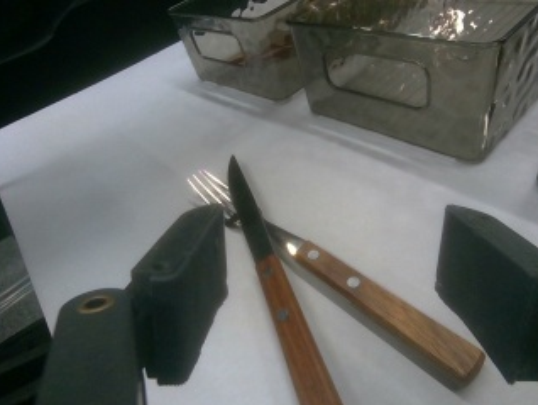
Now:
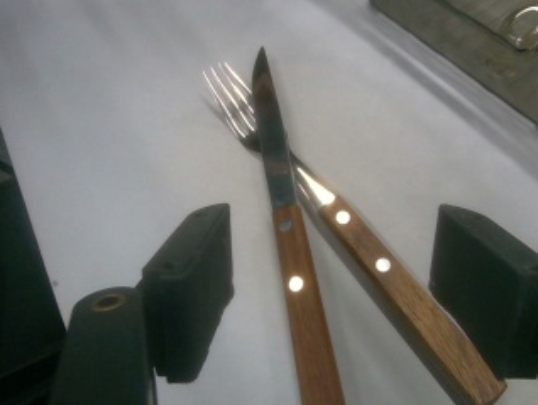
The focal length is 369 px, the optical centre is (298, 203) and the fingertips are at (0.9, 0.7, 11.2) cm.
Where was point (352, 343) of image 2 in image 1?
[343, 358]
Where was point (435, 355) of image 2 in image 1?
[413, 342]
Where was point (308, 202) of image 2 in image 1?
[285, 255]
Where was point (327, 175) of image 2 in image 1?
[298, 231]
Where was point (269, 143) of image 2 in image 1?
[246, 216]
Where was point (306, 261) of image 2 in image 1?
[288, 293]
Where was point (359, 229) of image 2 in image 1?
[328, 260]
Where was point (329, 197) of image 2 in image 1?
[300, 244]
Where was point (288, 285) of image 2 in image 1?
[276, 317]
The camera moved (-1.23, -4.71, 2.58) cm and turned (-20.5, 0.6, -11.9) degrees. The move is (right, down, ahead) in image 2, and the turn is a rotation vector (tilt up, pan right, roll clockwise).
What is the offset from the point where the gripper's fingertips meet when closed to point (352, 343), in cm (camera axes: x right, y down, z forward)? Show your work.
Same point in image 1: (343, 358)
Lens distortion: small
With the camera's turn undone = (343, 358) rotated by (20.5, -0.6, 11.9) degrees = (318, 223)
Shift in y = 223 − 343 = -120 px
Pixels from centre = 223 − 203 = 20 px
Depth = (focal length × move down − pixels from centre × move ahead) ÷ shift = (369 × (-4.71) − 20 × 2.58) ÷ (-120) = (-1737.99 − 51.6) ÷ (-120) = -1789.59 ÷ (-120) = 14.9 cm
Right of the camera = (x − centre x) × depth ÷ focal length = (352 − 298) × 14.9 ÷ 369 = 2.2 cm
Down from the camera = (y − centre y) × depth ÷ focal length = (343 − 203) × 14.9 ÷ 369 = 5.7 cm
From the fingertips = (right, down, depth) − fingertips = (2.2, 5.7, 14.9) − (0.9, 0.7, 11.2) = (1.3, 5.0, 3.7) cm
Between the fingers? no
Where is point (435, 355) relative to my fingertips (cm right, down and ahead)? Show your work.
Same point in image 1: (413, 342)
Lens distortion: small
With the camera's turn undone = (413, 342) rotated by (20.5, -0.6, 11.9) degrees = (385, 223)
Shift in y = 223 − 355 = -132 px
Pixels from centre = 223 − 203 = 20 px
Depth = (focal length × move down − pixels from centre × move ahead) ÷ shift = (369 × (-4.71) − 20 × 2.58) ÷ (-132) = (-1737.99 − 51.6) ÷ (-132) = -1789.59 ÷ (-132) = 13.6 cm
Right of the camera = (x − centre x) × depth ÷ focal length = (435 − 298) × 13.6 ÷ 369 = 5.0 cm
Down from the camera = (y − centre y) × depth ÷ focal length = (355 − 203) × 13.6 ÷ 369 = 5.6 cm
From the fingertips = (right, down, depth) − fingertips = (5.0, 5.6, 13.6) − (0.9, 0.7, 11.2) = (4.1, 4.9, 2.4) cm
Between the fingers? no
